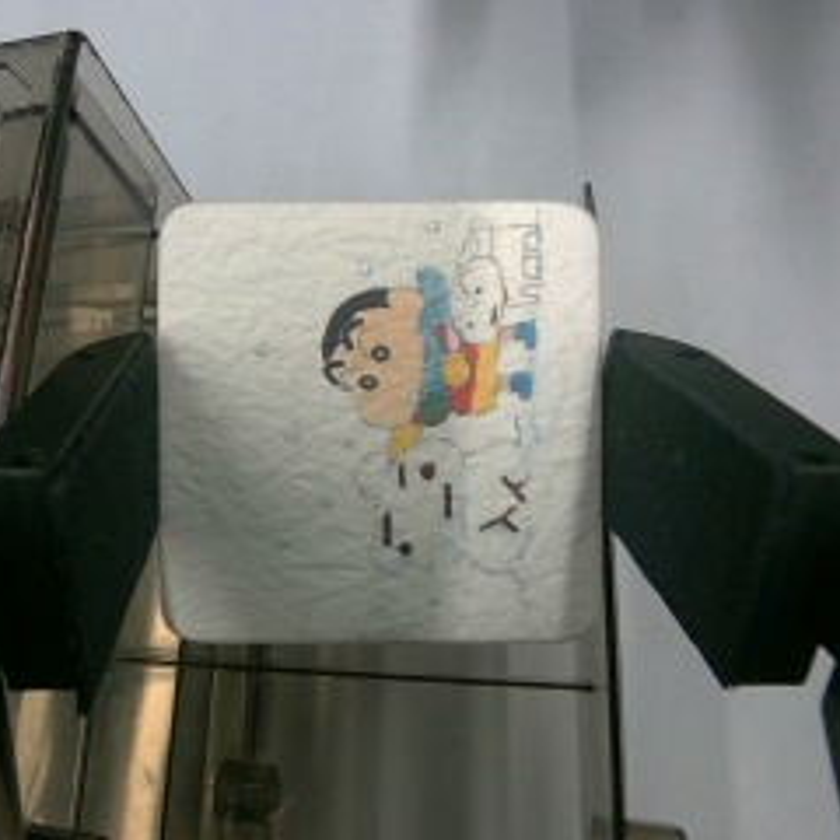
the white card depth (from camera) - 10 cm.
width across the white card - 6 cm.
